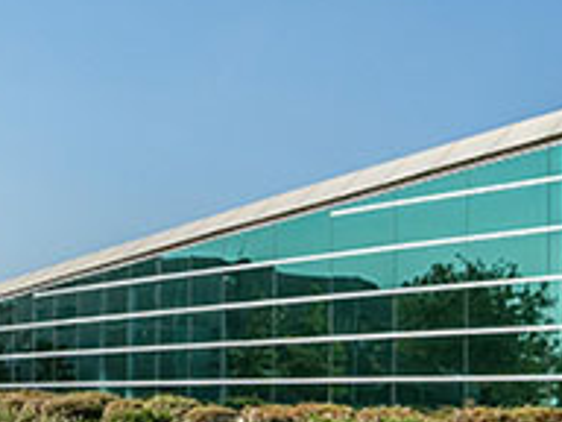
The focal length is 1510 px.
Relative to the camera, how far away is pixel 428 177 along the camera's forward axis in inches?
1362

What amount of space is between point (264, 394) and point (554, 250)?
11105 millimetres

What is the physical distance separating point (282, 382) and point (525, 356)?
9.17 m

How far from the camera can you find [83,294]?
4997 cm

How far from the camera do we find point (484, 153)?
108 feet

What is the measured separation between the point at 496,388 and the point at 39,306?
80.2ft

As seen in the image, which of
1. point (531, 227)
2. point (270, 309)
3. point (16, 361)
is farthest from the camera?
point (16, 361)

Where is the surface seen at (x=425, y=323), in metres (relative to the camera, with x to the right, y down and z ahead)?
(3.29, 2.56, 34.07)

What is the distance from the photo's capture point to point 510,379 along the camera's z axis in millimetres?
31741

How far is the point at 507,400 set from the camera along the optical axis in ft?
104

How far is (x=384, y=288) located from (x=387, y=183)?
248 centimetres

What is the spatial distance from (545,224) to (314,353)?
8462mm

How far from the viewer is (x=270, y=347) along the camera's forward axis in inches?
1559

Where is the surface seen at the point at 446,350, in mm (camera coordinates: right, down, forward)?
(3679, 3093, 33344)

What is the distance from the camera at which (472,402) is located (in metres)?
32.4

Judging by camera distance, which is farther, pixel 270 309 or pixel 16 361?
pixel 16 361

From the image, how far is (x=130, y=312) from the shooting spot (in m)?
46.9

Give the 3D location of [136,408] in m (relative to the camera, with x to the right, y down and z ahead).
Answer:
(-3.40, 4.66, 35.56)

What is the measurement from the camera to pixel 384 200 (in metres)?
35.8

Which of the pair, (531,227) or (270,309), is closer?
(531,227)

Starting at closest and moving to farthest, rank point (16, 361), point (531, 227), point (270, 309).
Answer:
point (531, 227) < point (270, 309) < point (16, 361)

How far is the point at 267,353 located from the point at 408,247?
6.57m
